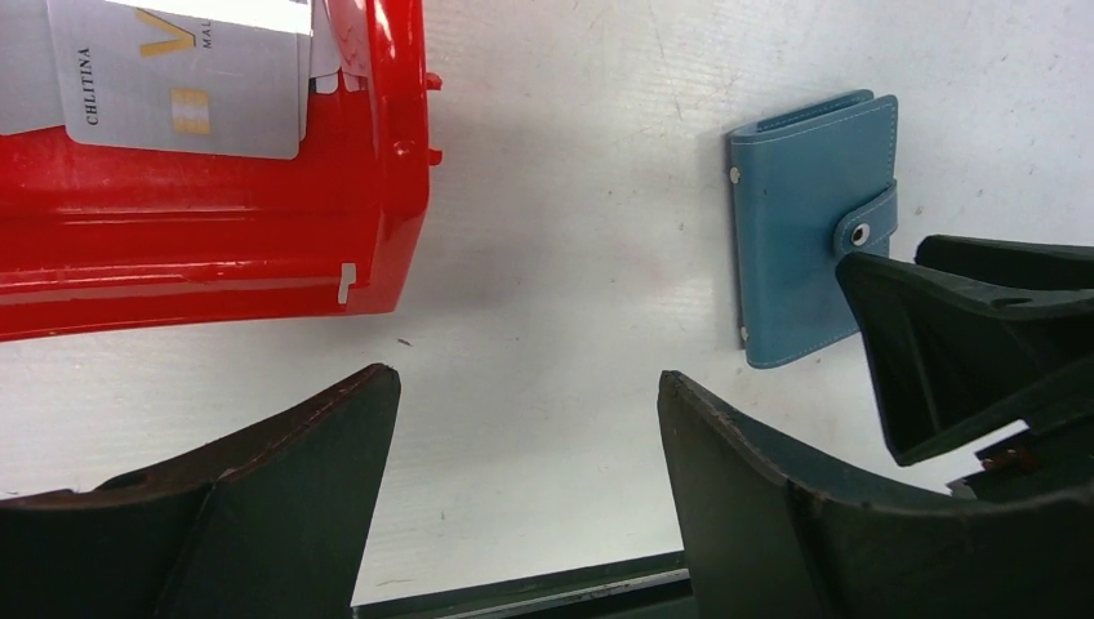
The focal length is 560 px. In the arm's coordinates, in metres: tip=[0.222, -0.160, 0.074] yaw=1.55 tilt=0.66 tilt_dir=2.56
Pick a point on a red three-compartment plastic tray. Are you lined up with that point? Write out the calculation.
Red three-compartment plastic tray: pixel (158, 237)
Spot straight below the gripper: (463, 306)
Offset right in the image ≈ -0.087 m
Offset up in the image ≈ 0.036 m
Image right, in the arm's axes = (cos(yaw), sin(yaw)) = (cos(1.55), sin(1.55)) = (0.021, 1.000)
Image up, in the arm's axes = (-sin(yaw), cos(yaw)) = (-1.000, 0.021)
Move = offset right * image right + offset up * image up = -0.087 * (0.021, 1.000) + 0.036 * (-1.000, 0.021) = (-0.038, -0.086) m
Target = tip + move = (0.222, -0.160) + (-0.038, -0.086) = (0.184, -0.246) m
Length of the move = sqrt((-0.038)^2 + (-0.086)^2) = 0.094 m
Lined up (within 0.02 m)? 0.094 >= 0.02, so no
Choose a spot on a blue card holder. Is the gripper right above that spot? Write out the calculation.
Blue card holder: pixel (810, 155)
Spot straight below the gripper: (463, 306)
Offset right in the image ≈ 0.136 m
Offset up in the image ≈ 0.053 m
Image right, in the arm's axes = (cos(yaw), sin(yaw)) = (cos(1.55), sin(1.55)) = (0.021, 1.000)
Image up, in the arm's axes = (-sin(yaw), cos(yaw)) = (-1.000, 0.021)
Move = offset right * image right + offset up * image up = 0.136 * (0.021, 1.000) + 0.053 * (-1.000, 0.021) = (-0.050, 0.137) m
Target = tip + move = (0.222, -0.160) + (-0.050, 0.137) = (0.172, -0.023) m
Length of the move = sqrt((-0.050)^2 + 0.137^2) = 0.146 m
Lined up (within 0.02 m)? 0.146 >= 0.02, so no
